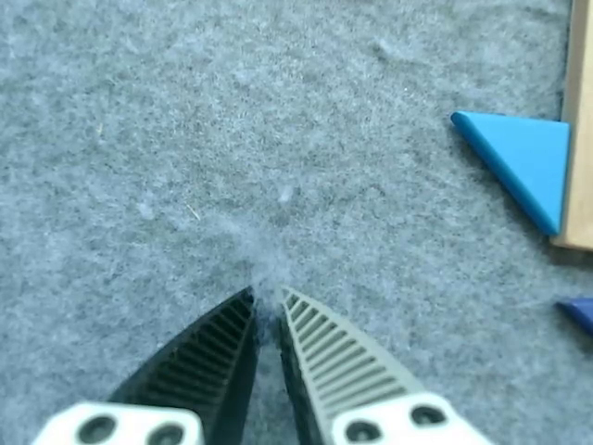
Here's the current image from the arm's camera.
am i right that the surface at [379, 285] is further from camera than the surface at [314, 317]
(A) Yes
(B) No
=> A
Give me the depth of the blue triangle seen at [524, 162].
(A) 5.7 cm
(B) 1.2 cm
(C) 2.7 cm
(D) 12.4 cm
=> D
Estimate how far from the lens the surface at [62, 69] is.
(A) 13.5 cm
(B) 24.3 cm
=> A
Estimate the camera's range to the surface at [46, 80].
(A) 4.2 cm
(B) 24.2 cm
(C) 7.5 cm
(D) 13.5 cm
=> D
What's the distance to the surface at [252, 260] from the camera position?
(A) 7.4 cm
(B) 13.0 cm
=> B
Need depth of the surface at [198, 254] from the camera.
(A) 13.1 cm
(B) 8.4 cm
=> A
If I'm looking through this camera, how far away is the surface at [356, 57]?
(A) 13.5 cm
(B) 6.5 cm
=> A
